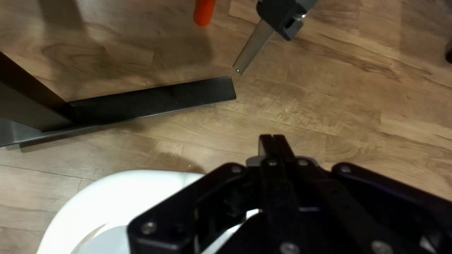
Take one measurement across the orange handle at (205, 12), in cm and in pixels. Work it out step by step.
Actual size ≈ 6.2 cm
Edges: (194, 10), (213, 14)
Apparent size = √((213 − 194)² + (14 − 10)²) = 19 px
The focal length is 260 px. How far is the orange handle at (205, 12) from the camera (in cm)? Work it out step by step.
Distance from the camera = focal length × actual size ÷ apparent size = 260 × 6.2 ÷ 19 = 84.8 cm
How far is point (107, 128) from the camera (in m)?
0.76
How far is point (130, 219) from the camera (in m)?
0.22
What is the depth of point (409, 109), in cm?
103.9
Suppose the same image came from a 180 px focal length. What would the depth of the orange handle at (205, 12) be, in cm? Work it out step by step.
Distance from the camera = focal length × actual size ÷ apparent size = 180 × 6.2 ÷ 19 = 58.7 cm
